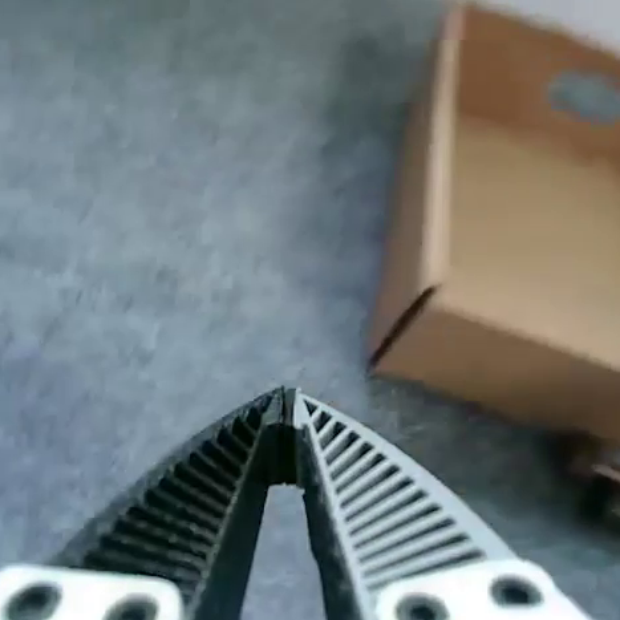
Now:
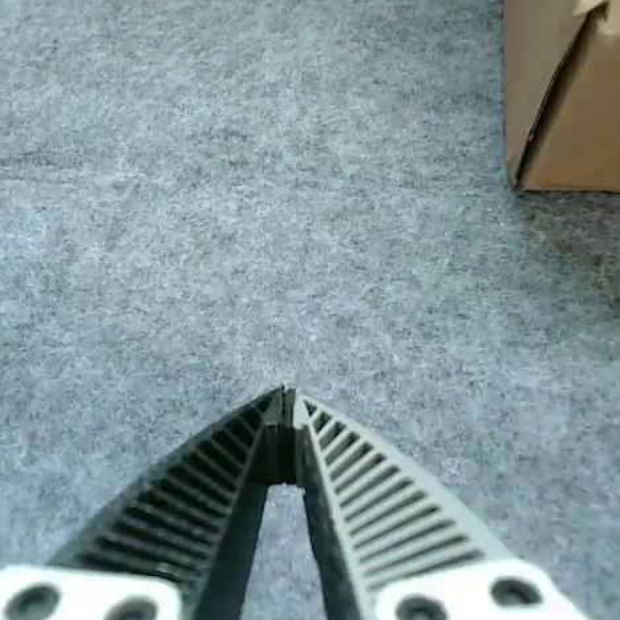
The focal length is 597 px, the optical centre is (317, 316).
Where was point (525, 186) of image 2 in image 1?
[375, 370]
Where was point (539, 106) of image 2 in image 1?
[391, 326]
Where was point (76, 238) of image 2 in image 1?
[14, 327]
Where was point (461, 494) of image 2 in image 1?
[282, 600]
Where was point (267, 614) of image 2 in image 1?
out of view
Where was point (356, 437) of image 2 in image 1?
on the gripper
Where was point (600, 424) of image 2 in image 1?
hidden
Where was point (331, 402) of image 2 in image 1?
hidden
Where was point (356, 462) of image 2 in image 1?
on the gripper
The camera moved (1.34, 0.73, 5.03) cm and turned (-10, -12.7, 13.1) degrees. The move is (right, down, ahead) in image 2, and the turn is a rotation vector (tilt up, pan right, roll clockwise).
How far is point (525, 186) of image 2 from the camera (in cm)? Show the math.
Same point in image 1: (375, 370)
Lens distortion: small
Without the rotation = (375, 370) rotated by (10, 12.7, -13.1) degrees = (512, 235)
Parallax in y = 235 − 186 = 49 px
Pixels from centre = 235 − 316 = -81 px
Depth = (focal length × move down − pixels from centre × move ahead) / parallax = (597 × 0.73 − (-81) × 5.03) / 49 = (435.81 − (-407.43)) / 49 = 843.24 / 49 = 17.2 cm
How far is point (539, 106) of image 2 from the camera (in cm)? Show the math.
Same point in image 1: (391, 326)
Lens distortion: small
Without the rotation = (391, 326) rotated by (10, 12.7, -13.1) degrees = (521, 185)
Parallax in y = 185 − 106 = 79 px
Pixels from centre = 185 − 316 = -131 px
Depth = (focal length × move down − pixels from centre × move ahead) / parallax = (597 × 0.73 − (-131) × 5.03) / 79 = (435.81 − (-658.93)) / 79 = 1094.74 / 79 = 13.9 cm
